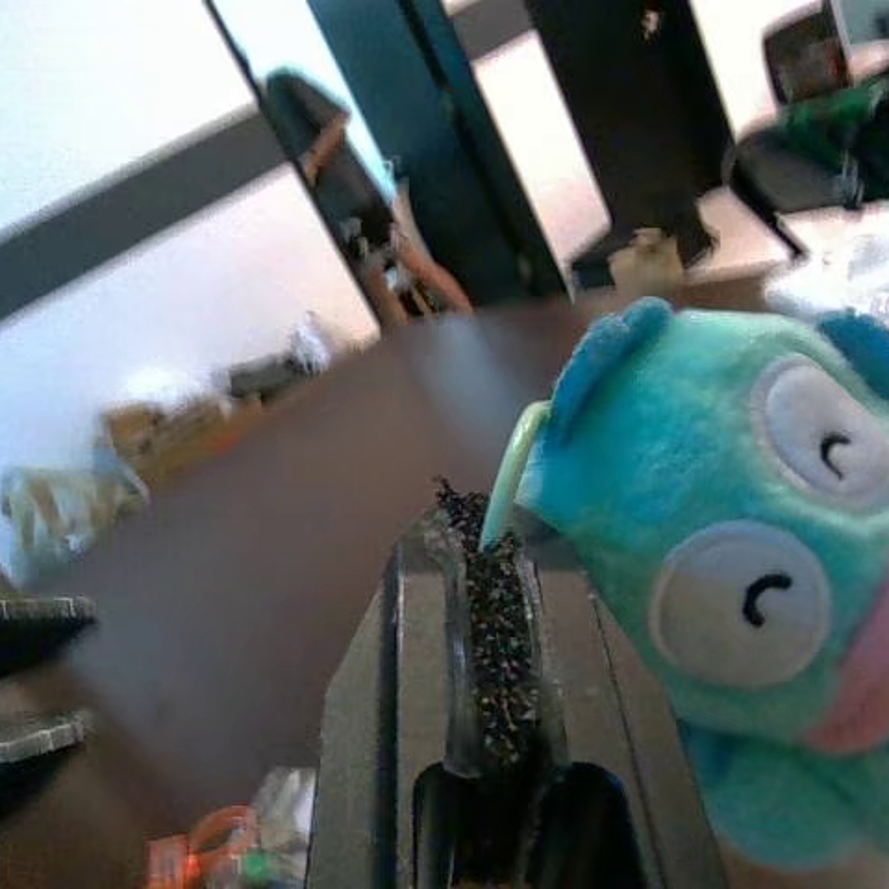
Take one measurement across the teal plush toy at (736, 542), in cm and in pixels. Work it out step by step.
True span ≈ 8.1 cm
Opposite edges: (736, 313), (736, 845)
Span in the image = 845 - 313 = 532 px
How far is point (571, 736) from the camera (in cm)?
6.8
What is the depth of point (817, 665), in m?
0.104
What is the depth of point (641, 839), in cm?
6.1
